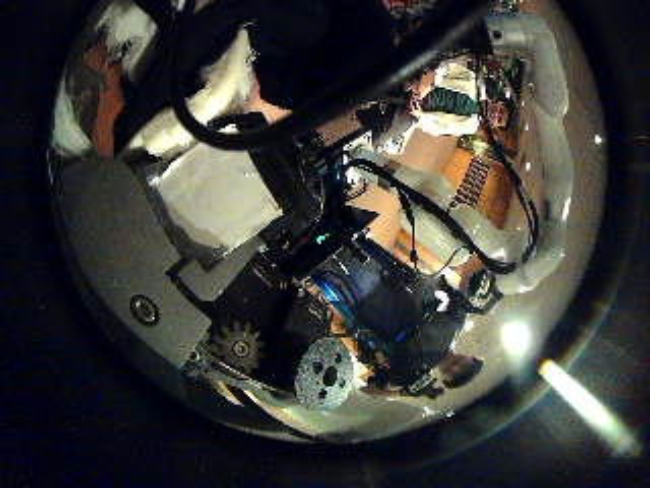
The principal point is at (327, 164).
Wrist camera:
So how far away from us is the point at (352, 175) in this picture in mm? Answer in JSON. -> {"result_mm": 545}
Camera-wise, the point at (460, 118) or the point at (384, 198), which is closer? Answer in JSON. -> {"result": "point at (460, 118)"}
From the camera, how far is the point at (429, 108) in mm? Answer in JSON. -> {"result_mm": 936}
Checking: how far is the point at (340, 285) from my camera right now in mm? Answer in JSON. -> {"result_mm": 633}
